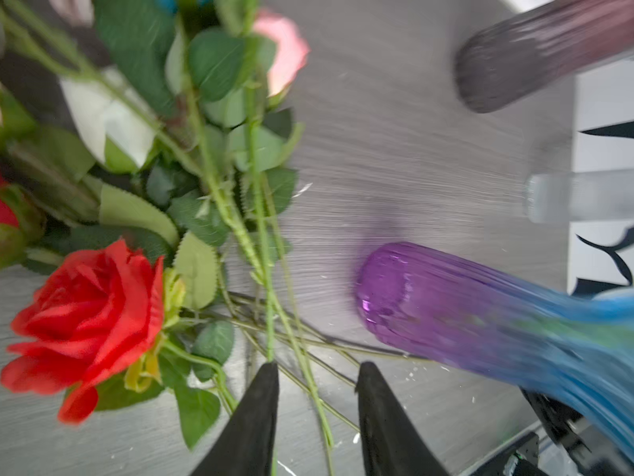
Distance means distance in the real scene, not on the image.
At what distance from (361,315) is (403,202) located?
5.53 inches

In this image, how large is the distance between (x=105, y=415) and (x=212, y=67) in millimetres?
234

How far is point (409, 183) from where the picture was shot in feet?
1.102

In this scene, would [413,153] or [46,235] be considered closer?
[46,235]

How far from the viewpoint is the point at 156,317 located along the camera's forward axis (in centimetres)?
14.6

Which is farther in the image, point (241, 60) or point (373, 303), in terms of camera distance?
point (373, 303)

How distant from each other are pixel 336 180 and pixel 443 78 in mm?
227

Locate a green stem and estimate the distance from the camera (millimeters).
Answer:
[322,411], 284 millimeters

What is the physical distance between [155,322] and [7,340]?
10.9 centimetres

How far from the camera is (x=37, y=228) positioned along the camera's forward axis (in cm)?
15.2

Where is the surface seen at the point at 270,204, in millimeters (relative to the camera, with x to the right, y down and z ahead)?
(-38, -26, 214)

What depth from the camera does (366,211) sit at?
30.4 cm

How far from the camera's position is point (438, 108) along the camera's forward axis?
358 mm

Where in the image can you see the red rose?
(90, 321)

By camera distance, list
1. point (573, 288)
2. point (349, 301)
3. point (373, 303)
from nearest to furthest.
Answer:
point (373, 303)
point (349, 301)
point (573, 288)

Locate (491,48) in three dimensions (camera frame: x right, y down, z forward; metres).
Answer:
(0.223, -0.226, 0.331)

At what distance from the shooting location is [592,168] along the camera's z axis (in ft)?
2.020

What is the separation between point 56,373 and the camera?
120mm

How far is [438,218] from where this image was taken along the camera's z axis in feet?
1.213
